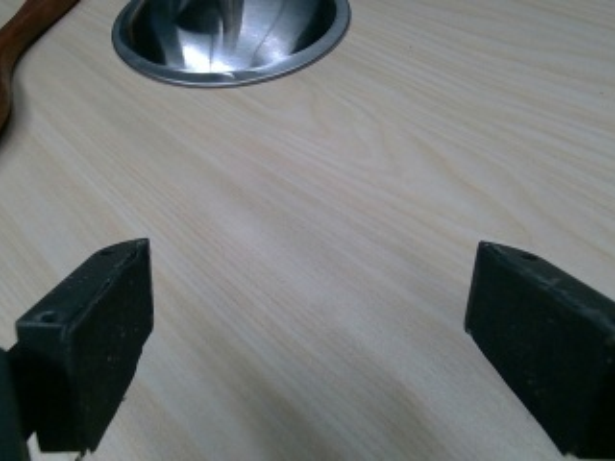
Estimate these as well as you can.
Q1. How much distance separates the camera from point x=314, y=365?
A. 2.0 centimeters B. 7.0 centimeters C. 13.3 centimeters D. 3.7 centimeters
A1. C. 13.3 centimeters

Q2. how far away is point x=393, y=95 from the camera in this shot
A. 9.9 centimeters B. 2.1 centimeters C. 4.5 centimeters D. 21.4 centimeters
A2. D. 21.4 centimeters

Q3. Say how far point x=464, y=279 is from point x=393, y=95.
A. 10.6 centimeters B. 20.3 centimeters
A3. A. 10.6 centimeters

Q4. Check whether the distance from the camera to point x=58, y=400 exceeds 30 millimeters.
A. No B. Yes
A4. B. Yes

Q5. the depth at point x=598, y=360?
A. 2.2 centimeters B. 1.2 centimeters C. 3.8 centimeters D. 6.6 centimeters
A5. D. 6.6 centimeters

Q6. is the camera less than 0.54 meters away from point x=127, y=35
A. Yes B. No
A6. A. Yes

